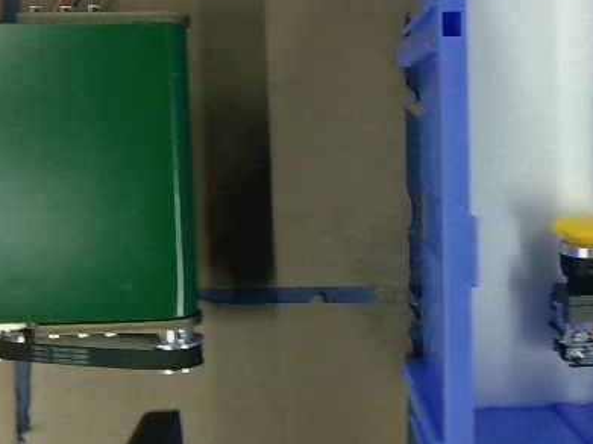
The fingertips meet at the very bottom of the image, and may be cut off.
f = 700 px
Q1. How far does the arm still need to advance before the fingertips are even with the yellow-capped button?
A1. 0.212 m

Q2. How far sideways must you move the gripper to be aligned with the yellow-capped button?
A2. right 0.117 m

